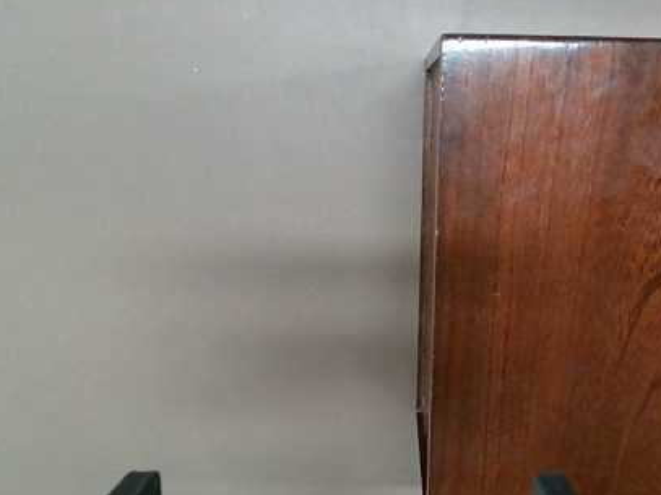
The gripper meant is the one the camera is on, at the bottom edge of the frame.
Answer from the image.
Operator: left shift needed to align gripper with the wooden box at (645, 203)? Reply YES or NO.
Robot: NO
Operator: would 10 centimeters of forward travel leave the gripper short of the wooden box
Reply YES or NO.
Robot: YES
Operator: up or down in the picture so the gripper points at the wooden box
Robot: up
